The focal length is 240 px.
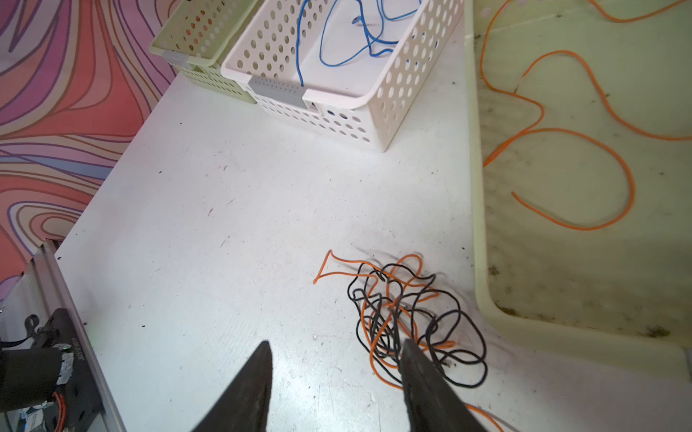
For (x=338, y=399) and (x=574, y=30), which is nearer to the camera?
(x=338, y=399)

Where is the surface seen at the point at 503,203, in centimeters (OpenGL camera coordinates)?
(13.9, 0.8, -19.6)

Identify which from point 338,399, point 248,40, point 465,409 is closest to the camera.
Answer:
point 465,409

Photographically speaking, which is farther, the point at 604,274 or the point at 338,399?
the point at 338,399

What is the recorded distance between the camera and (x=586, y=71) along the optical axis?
205 mm

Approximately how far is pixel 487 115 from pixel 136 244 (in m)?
0.490

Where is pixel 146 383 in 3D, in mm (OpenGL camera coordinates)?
(-215, -183, -280)

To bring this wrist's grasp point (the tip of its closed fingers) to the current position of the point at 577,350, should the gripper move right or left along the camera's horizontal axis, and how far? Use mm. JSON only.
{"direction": "right", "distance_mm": 100}

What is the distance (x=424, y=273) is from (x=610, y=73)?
21.6 cm

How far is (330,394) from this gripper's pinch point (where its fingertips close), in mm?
140

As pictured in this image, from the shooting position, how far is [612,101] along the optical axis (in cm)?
19.1

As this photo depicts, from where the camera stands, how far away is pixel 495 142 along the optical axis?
21.5cm

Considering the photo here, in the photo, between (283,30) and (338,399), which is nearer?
(338,399)

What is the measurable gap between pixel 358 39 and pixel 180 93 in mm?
376

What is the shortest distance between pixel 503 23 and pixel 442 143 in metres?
0.134

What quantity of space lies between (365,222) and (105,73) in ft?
1.986

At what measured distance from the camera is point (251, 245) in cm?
28.6

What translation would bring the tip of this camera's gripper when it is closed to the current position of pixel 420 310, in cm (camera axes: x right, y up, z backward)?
(7.2, -2.2, -10.1)

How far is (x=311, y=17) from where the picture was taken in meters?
0.348

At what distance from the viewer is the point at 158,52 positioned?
37.9cm

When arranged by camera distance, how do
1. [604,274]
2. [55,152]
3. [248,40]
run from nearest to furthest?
[604,274], [248,40], [55,152]

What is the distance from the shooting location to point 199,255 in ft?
1.034

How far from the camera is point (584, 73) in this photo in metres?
0.206

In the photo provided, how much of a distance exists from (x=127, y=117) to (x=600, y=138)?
0.754 meters

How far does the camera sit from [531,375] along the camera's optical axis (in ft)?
0.523

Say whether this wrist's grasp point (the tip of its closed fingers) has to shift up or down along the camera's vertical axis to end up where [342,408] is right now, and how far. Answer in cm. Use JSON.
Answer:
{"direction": "down", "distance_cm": 9.6}

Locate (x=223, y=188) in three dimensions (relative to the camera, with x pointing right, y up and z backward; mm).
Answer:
(-153, 34, -340)
